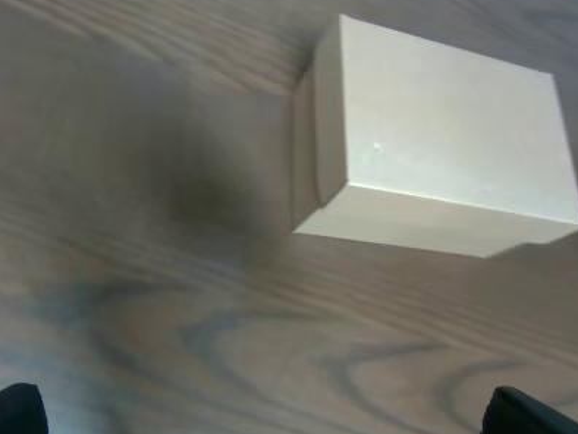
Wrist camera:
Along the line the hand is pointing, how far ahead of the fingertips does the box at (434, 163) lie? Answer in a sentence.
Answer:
Moving straight along its axis, the tool tip reaches the level of the box at (434, 163) after 23.9 centimetres.
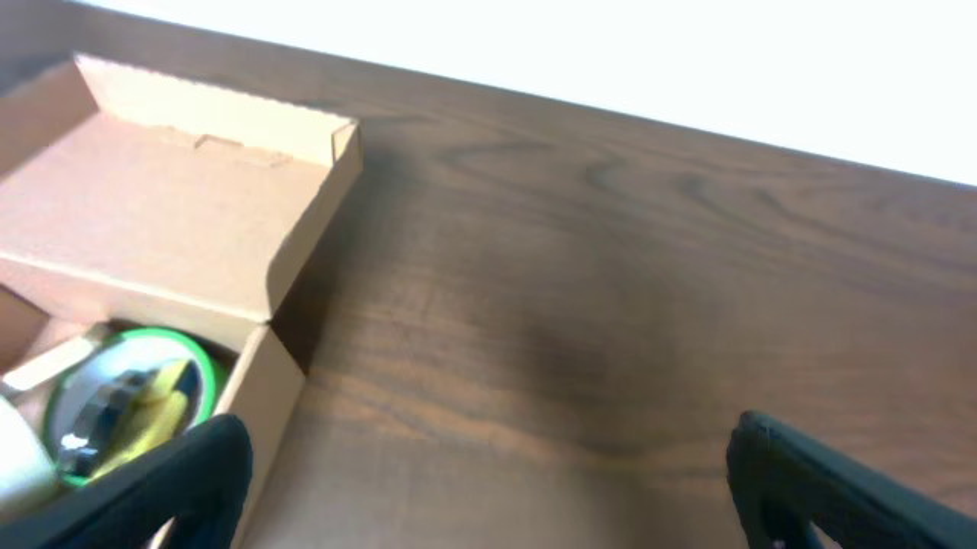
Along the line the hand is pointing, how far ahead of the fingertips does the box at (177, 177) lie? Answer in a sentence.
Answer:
Moving straight along its axis, the tool tip reaches the level of the box at (177, 177) after 23.8 centimetres.
